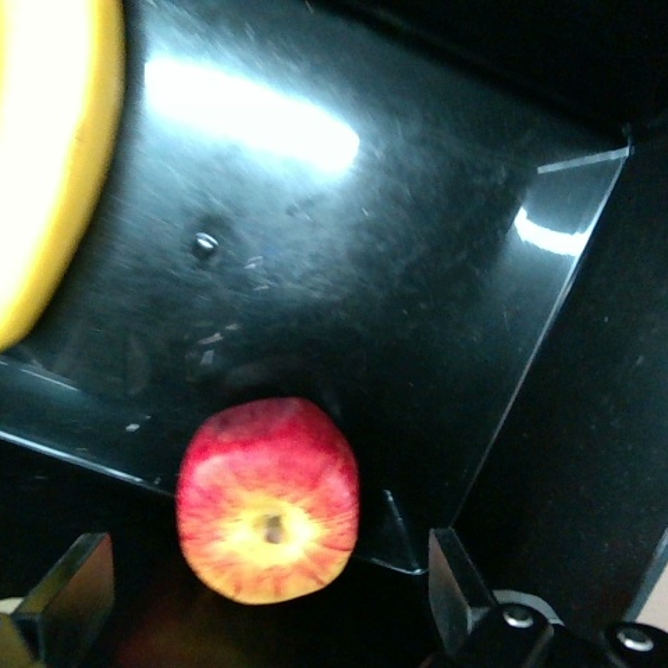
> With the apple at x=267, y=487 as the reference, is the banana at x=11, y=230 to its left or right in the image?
Left
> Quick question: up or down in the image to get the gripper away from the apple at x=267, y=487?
Down
